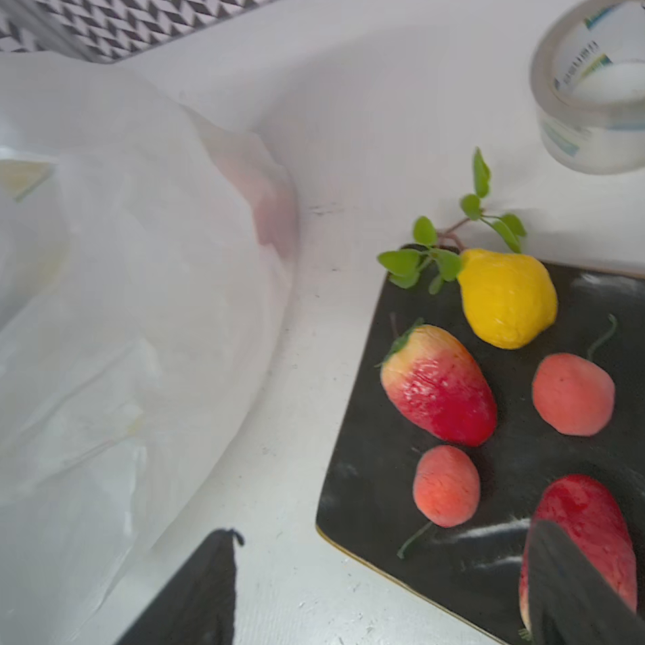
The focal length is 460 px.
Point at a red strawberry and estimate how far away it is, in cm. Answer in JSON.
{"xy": [434, 384], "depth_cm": 26.1}
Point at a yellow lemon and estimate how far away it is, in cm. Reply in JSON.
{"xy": [506, 288], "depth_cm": 25.0}
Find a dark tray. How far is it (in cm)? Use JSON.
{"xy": [461, 564], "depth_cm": 25.9}
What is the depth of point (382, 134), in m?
0.398
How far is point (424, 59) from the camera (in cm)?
40.4
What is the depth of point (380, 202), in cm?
37.5
